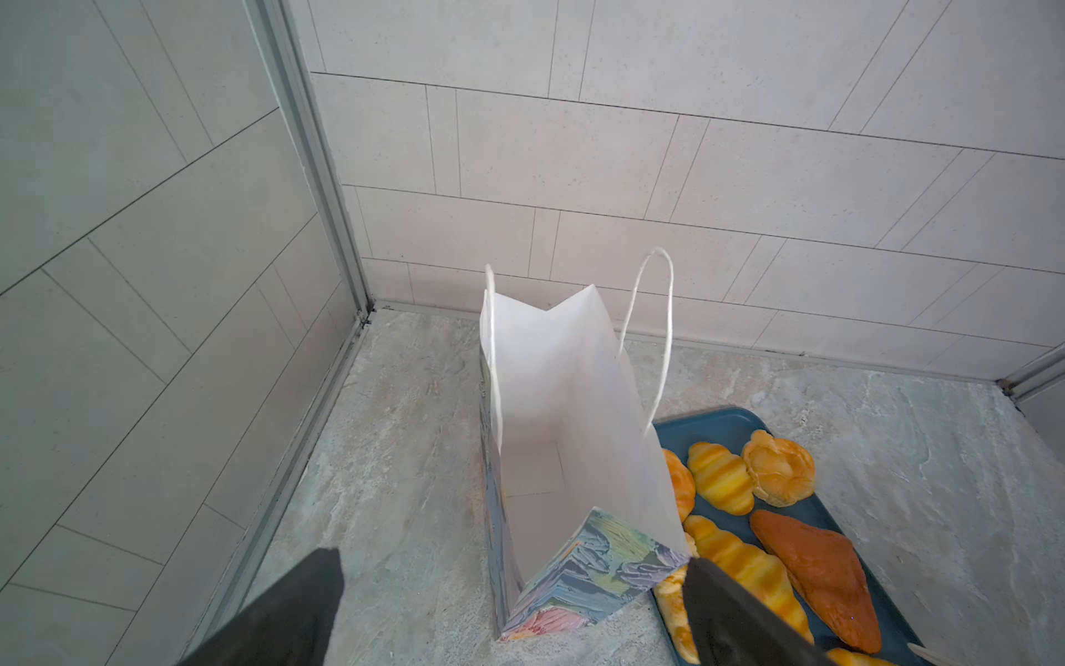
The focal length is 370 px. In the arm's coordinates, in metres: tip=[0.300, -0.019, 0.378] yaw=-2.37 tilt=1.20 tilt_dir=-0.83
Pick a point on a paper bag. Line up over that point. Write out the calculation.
Paper bag: at (586, 535)
Spot straight below the gripper: below the picture
Gap right in the picture ≈ 0.057 m
Gap up in the picture ≈ 0.052 m
Picture right, in the arm's axes = (cos(yaw), sin(yaw)) = (cos(-2.37), sin(-2.37)) = (-0.717, -0.697)
Picture up, in the arm's axes = (-sin(yaw), cos(yaw)) = (0.697, -0.717)
Move = gap right · picture right + gap up · picture up = 0.057 · (-0.717, -0.697) + 0.052 · (0.697, -0.717) = (-0.005, -0.077) m
Goal = tip + move = (0.300, -0.019) + (-0.005, -0.077) = (0.295, -0.096) m
Length of the move = √((-0.005)² + (-0.077)²) = 0.077 m
Lined up to begin with (within 0.02 m)? 0.077 ≥ 0.02, so no
